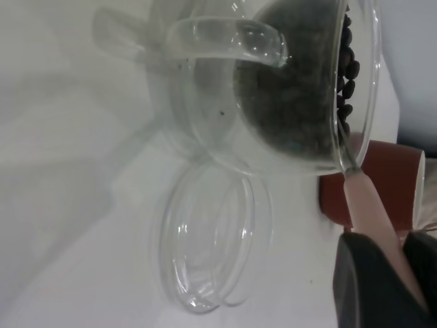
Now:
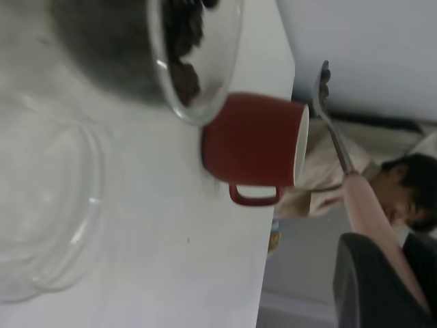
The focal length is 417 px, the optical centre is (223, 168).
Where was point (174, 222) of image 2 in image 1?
[299, 259]
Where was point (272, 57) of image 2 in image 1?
[379, 102]
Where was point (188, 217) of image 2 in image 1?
[310, 255]
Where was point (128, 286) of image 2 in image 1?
[265, 315]
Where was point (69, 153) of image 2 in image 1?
[232, 197]
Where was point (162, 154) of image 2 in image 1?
[291, 197]
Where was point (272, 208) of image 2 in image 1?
hidden
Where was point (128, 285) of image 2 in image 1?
[265, 313]
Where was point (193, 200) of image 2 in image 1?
[314, 239]
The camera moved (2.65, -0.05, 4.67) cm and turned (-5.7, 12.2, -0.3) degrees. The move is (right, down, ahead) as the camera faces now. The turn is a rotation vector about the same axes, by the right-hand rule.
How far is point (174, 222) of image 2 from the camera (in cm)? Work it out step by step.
Same point in image 1: (299, 259)
Lens distortion: small
Corrected for the turn = (299, 259) rotated by (5.7, -12.2, 0.3) degrees = (208, 215)
Parallax in x = 208 − 174 = 34 px
Pixels from centre = 208 − 223 = -15 px
Depth = (focal length × move right − pixels from centre × move ahead) / parallax = (417 × 2.65 − (-15) × 4.67) / 34 = (1105.05 − (-70.05)) / 34 = 1175.1 / 34 = 34.6 cm
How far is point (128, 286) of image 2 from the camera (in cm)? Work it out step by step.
Same point in image 1: (265, 315)
Lens distortion: small
Corrected for the turn = (265, 315) rotated by (5.7, -12.2, 0.3) degrees = (175, 270)
Parallax in x = 175 − 128 = 47 px
Pixels from centre = 175 − 223 = -48 px
Depth = (focal length × move right − pixels from centre × move ahead) / parallax = (417 × 2.65 − (-48) × 4.67) / 47 = (1105.05 − (-224.16)) / 47 = 1329.21 / 47 = 28.3 cm
